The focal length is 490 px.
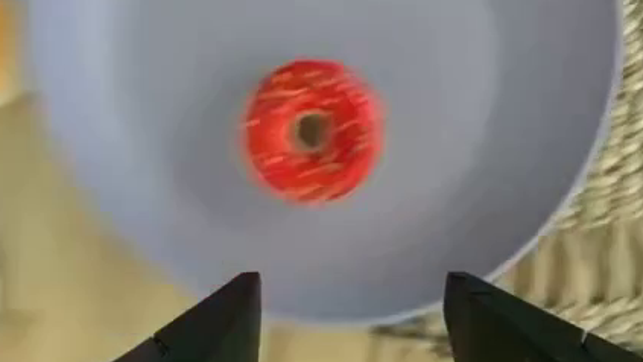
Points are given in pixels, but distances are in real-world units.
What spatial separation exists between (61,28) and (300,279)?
0.384 feet

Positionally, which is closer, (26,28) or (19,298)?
(26,28)

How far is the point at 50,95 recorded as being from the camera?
0.162m

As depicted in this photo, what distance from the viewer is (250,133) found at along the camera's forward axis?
0.545 feet

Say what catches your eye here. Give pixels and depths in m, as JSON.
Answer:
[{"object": "red donut", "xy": [312, 130], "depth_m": 0.169}, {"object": "lilac plate", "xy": [137, 128], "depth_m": 0.175}]

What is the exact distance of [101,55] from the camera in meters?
0.172

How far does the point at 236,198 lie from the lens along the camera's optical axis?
0.177 m

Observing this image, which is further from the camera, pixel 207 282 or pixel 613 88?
pixel 613 88

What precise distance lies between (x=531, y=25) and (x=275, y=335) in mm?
153

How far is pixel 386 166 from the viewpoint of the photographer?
188 mm

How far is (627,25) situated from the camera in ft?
0.679

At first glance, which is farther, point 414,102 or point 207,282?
point 414,102

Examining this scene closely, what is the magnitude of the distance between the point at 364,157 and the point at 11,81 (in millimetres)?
125

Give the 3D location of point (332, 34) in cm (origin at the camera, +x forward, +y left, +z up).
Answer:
(18.5, -0.4, 5.4)

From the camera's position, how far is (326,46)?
185 millimetres

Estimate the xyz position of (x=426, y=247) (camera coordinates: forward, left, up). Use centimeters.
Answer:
(18.4, -3.9, -2.5)

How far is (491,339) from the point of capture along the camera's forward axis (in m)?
0.083

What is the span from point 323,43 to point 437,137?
5.5 centimetres
